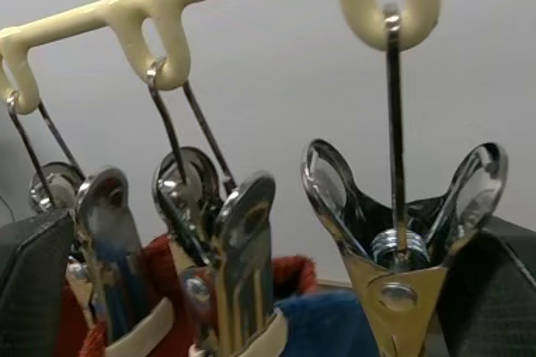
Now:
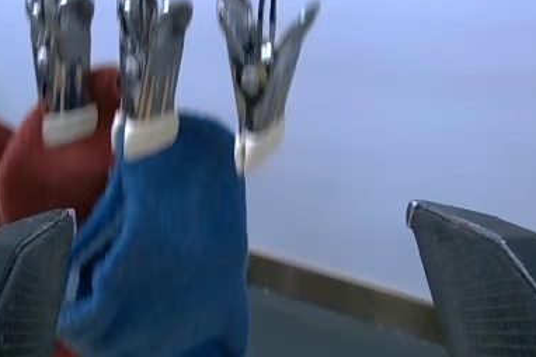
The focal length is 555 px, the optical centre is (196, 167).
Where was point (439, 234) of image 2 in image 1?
on the gripper
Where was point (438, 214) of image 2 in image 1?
on the gripper
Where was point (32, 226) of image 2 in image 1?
on the gripper
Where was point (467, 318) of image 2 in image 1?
on the gripper
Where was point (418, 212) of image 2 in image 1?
on the gripper
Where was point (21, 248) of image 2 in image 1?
on the gripper
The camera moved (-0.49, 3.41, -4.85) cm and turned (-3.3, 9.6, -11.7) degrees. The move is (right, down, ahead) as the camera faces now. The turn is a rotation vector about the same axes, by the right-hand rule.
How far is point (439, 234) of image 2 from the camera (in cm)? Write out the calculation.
Same point in image 1: it moves with the camera, so can't triangulate
Depth ≈ 9.5 cm
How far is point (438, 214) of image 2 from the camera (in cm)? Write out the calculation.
Same point in image 1: it moves with the camera, so can't triangulate
Depth ≈ 9.7 cm
